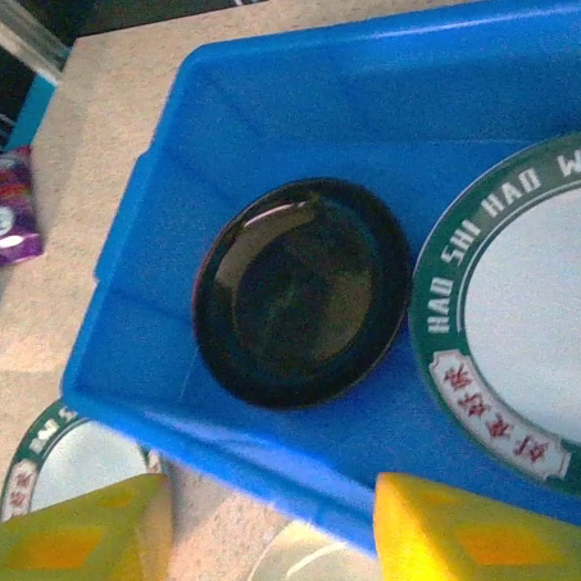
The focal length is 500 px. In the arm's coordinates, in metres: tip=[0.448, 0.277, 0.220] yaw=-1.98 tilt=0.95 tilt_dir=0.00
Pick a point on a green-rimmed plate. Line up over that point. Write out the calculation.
Green-rimmed plate: pixel (571, 348)
Where the gripper would land: (459, 508)
Offset right in the image: about 0.063 m
Offset up in the image: about 0.071 m
Image right, in the arm's axes = (cos(yaw), sin(yaw)) = (cos(-1.98), sin(-1.98)) = (-0.398, -0.917)
Image up, in the arm's axes = (-sin(yaw), cos(yaw)) = (0.917, -0.398)
Move = offset right * image right + offset up * image up = 0.063 * (-0.398, -0.917) + 0.071 * (0.917, -0.398) = (0.040, -0.086) m
Target = tip + move = (0.448, 0.277) + (0.040, -0.086) = (0.488, 0.191) m
Length of the move = sqrt(0.040^2 + (-0.086)^2) = 0.095 m
Lined up before moving (within 0.02 m)? 0.095 >= 0.02, so no
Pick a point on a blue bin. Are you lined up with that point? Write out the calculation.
Blue bin: pixel (239, 116)
Where the gripper would land: (459, 508)
Offset right in the image: about -0.102 m
Offset up in the image: about 0.258 m
Image right, in the arm's axes = (cos(yaw), sin(yaw)) = (cos(-1.98), sin(-1.98)) = (-0.398, -0.917)
Image up, in the arm's axes = (-sin(yaw), cos(yaw)) = (0.917, -0.398)
Move = offset right * image right + offset up * image up = -0.102 * (-0.398, -0.917) + 0.258 * (0.917, -0.398) = (0.277, -0.009) m
Target = tip + move = (0.448, 0.277) + (0.277, -0.009) = (0.725, 0.268) m
Length of the move = sqrt(0.277^2 + (-0.009)^2) = 0.277 m
Lined up (within 0.02 m)? 0.277 >= 0.02, so no
